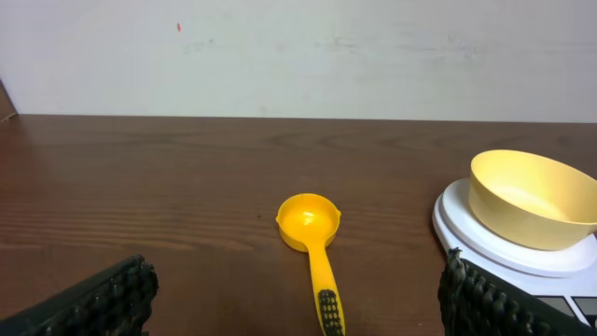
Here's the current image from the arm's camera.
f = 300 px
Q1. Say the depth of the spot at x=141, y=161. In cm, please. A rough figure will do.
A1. Around 45 cm.

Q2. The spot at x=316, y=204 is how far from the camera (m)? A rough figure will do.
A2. Somewhere near 0.35 m.

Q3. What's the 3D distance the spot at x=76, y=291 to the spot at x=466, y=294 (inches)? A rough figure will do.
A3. About 4 in, straight-line.

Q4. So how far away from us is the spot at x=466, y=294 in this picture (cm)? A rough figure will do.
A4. Close to 8 cm.

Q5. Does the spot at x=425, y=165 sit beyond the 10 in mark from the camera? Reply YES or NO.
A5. YES

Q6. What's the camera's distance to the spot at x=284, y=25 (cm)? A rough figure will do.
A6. Approximately 52 cm.

